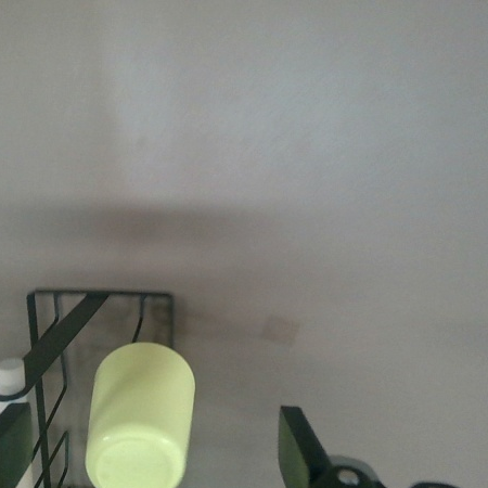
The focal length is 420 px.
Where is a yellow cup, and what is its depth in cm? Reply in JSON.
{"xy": [140, 421], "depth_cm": 22.6}
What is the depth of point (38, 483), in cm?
40.8
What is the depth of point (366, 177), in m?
0.34
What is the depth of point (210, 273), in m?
0.36
